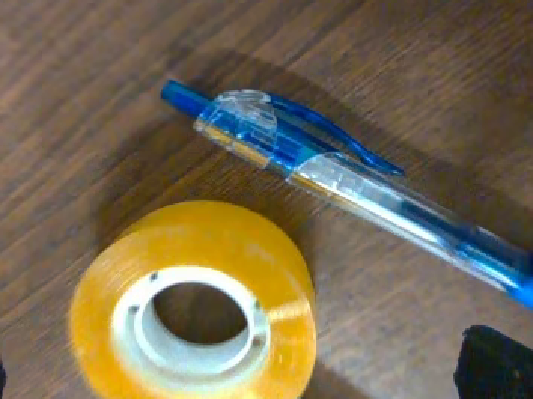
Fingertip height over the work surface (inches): 1.3
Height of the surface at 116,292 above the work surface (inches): 0.8
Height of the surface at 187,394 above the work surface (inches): 0.8
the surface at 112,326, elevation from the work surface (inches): 0.8
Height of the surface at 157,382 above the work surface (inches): 0.8
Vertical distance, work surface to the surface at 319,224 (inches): 0.0
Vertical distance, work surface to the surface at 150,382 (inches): 0.8
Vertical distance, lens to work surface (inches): 4.5
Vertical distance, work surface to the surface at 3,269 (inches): 0.0
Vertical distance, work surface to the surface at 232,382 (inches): 0.8
